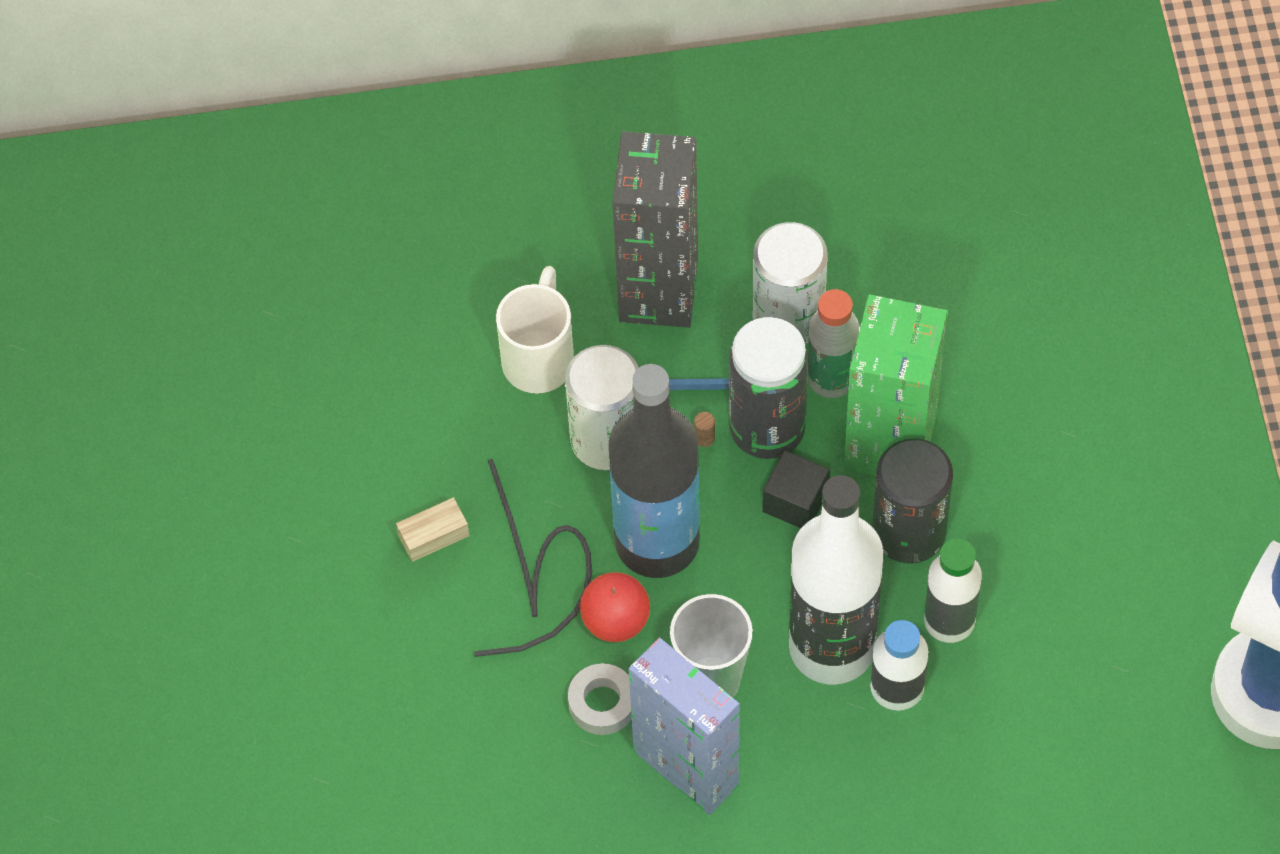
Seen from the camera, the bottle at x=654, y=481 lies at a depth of 3.1 metres.
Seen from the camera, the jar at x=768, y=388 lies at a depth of 3.2 metres.
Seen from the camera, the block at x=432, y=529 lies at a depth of 3.3 metres.
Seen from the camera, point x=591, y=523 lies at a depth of 3.3 metres.
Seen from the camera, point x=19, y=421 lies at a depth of 3.3 metres.
